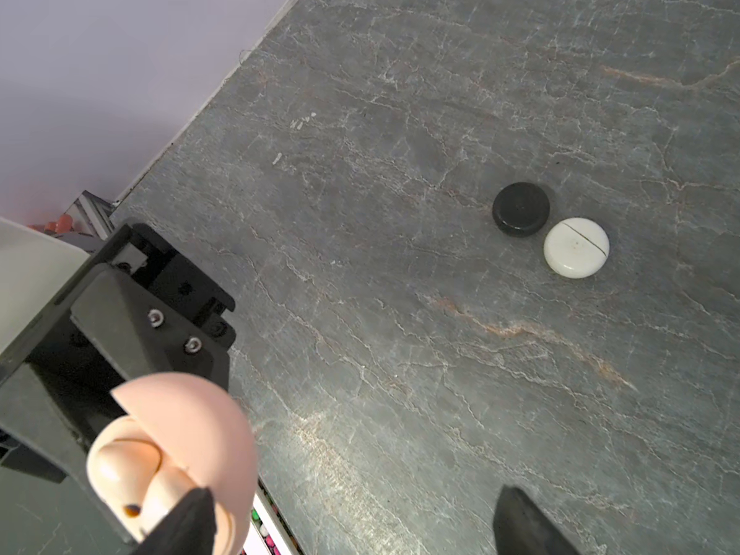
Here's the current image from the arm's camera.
For the slowest grab of the white puck near (575,242), should the gripper parked at the left or right edge of the picture be used?
A. left B. right
=> A
If you read the photo like a line of English text, does the black puck near (521,203) come before or after the middle?
A. before B. after
=> B
